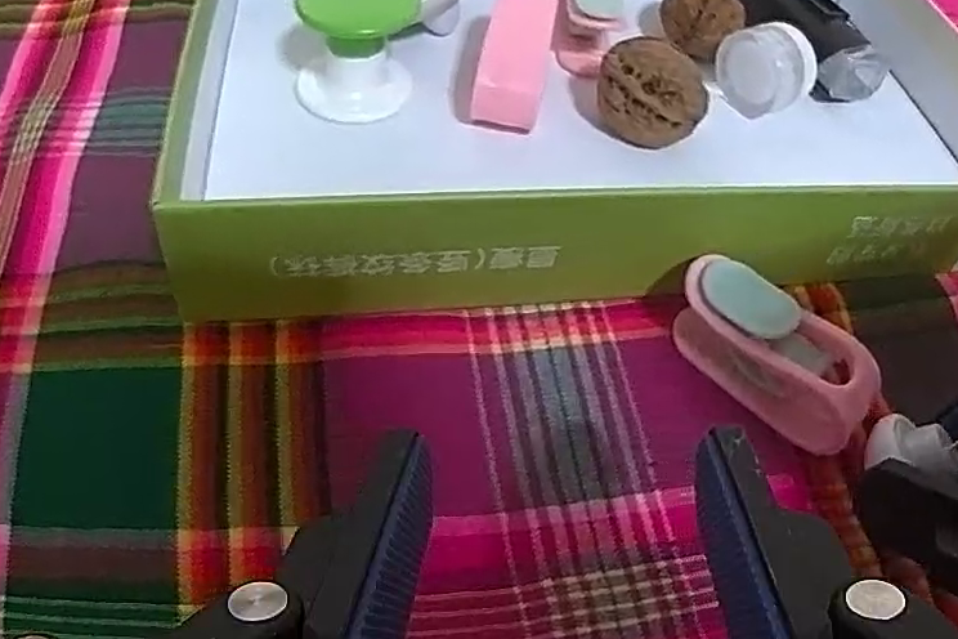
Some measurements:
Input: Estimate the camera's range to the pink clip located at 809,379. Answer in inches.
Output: Roughly 6.0 inches.
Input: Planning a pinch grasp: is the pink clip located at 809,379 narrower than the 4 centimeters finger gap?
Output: Yes
